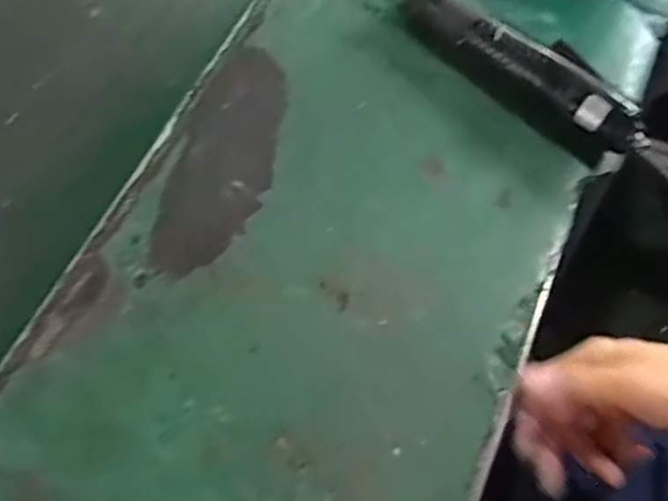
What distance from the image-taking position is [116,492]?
41.4cm

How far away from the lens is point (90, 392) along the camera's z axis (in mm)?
438

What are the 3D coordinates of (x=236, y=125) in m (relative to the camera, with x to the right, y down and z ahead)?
(-0.066, -0.090, 0.498)

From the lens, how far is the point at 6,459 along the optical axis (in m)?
0.425

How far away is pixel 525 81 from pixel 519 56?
0.019 meters

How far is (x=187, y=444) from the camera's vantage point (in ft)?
1.382

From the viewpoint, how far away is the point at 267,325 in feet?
1.442

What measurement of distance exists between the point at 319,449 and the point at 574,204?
226 millimetres

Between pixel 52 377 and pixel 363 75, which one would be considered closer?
pixel 52 377

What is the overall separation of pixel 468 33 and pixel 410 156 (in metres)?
0.100

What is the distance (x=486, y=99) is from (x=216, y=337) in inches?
9.65

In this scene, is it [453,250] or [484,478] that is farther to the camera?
[453,250]

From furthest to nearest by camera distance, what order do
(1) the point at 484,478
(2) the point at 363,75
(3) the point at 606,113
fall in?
1. (2) the point at 363,75
2. (3) the point at 606,113
3. (1) the point at 484,478

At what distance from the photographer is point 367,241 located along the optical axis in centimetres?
45.6

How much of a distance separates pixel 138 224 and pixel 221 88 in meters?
0.114

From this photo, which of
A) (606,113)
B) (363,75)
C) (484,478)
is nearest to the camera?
(484,478)

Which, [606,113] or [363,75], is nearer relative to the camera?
[606,113]

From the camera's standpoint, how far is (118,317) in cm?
45.7

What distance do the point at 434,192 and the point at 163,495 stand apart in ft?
0.776

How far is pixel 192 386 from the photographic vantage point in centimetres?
43.3

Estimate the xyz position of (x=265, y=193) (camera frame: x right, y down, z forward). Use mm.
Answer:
(-43, -40, 474)

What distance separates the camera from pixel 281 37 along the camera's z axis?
1.708 feet

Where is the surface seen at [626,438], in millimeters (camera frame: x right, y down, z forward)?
(184, 117, 430)
